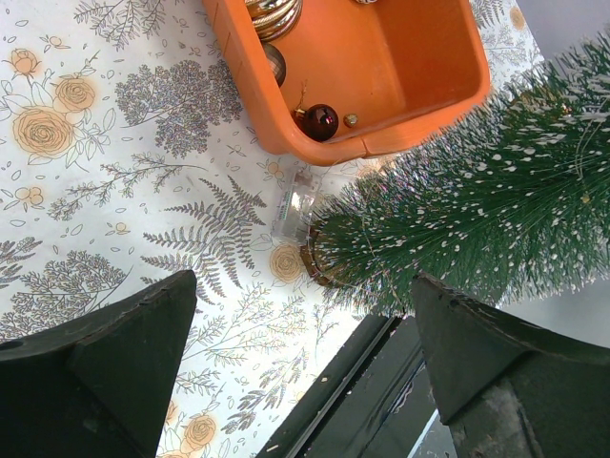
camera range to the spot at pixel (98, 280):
301 millimetres.
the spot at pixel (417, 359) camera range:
462 millimetres.
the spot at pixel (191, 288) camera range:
144 millimetres.
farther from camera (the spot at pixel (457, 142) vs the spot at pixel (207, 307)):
The spot at pixel (207, 307).
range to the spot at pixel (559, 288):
171 millimetres.
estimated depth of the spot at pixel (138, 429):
99 millimetres.
